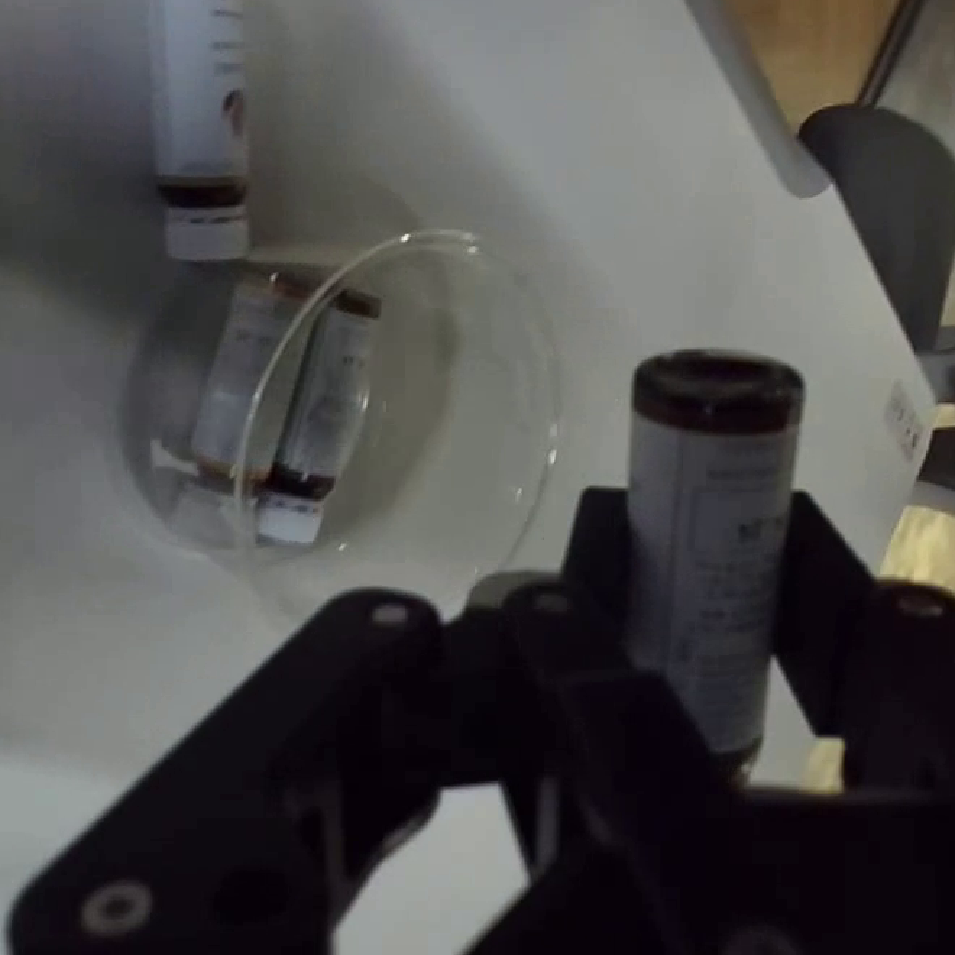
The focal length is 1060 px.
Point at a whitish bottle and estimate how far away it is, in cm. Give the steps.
Location: (715, 537)
Endpoints: (631, 548), (779, 566)
Size in pixels = √((779 − 631)² + (566 − 548)²) = 149 px
True size ≈ 2.0 cm
Depth = focal length × true size ÷ size in pixels = 1060 × 2.0 ÷ 149 = 14.2 cm
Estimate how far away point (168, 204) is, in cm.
27.9
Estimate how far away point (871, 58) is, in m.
2.208
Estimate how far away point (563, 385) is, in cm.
44.5
